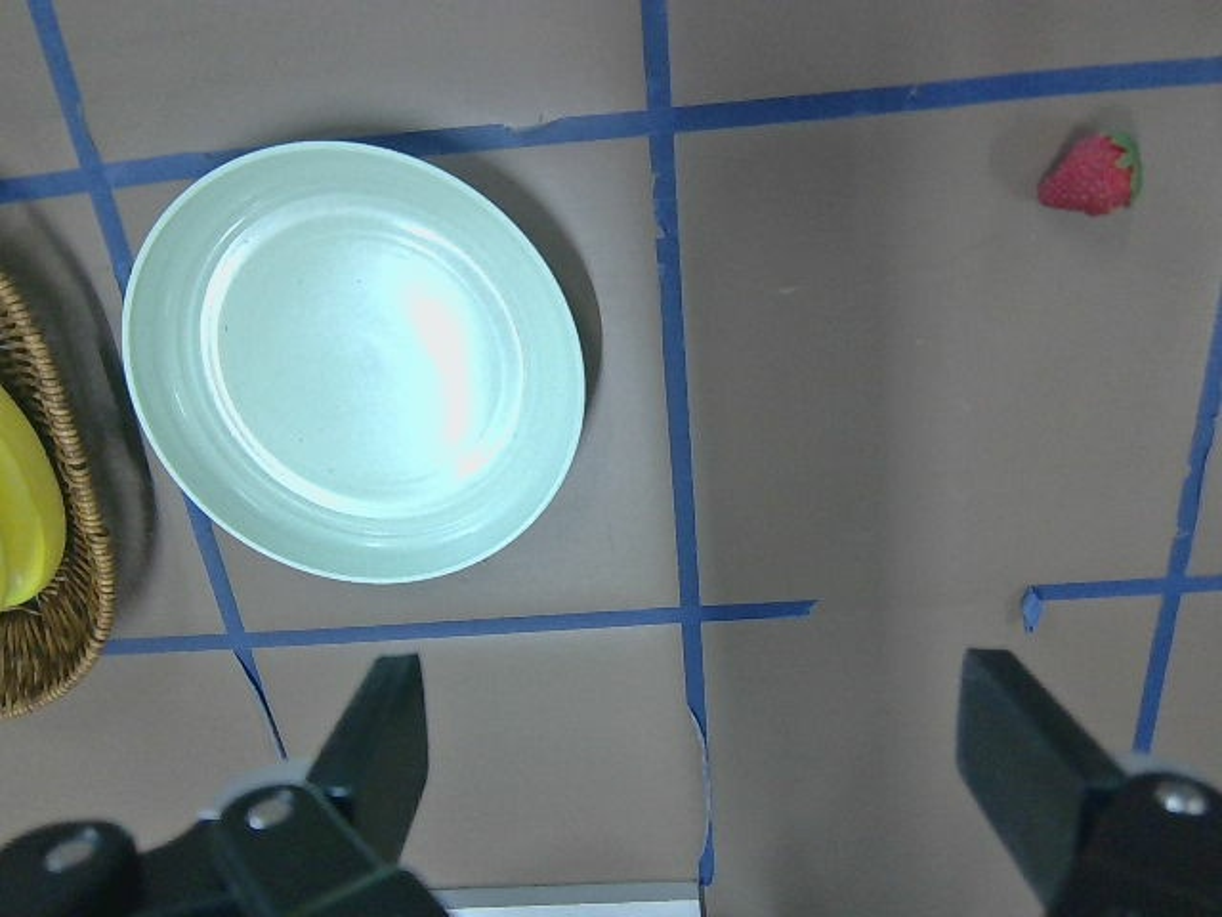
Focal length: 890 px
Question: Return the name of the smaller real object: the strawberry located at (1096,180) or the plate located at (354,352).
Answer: The strawberry.

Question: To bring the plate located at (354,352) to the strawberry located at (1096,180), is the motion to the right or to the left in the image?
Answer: Right.

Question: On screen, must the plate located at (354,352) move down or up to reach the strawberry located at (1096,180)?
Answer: Up.

